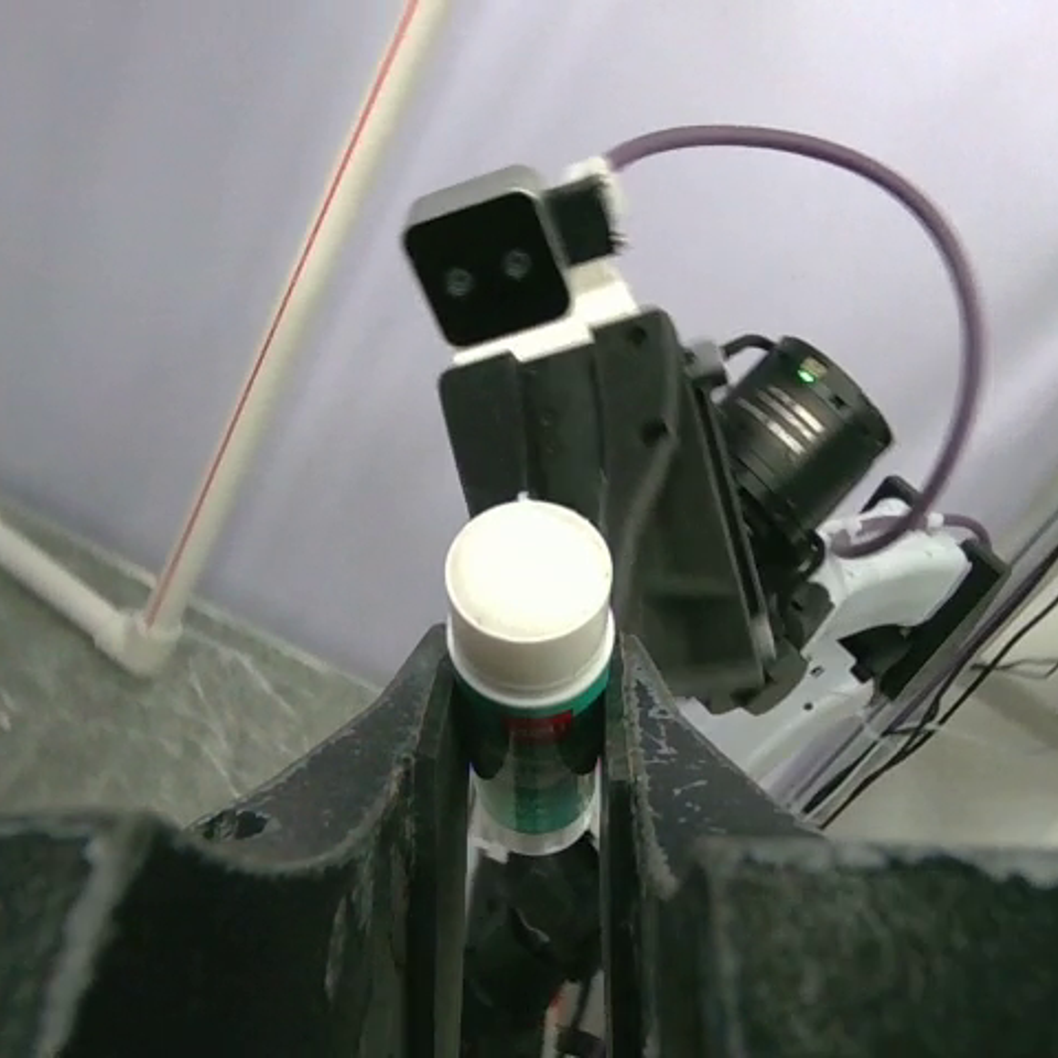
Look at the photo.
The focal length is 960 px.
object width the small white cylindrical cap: 17 millimeters
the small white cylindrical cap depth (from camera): 99 millimeters
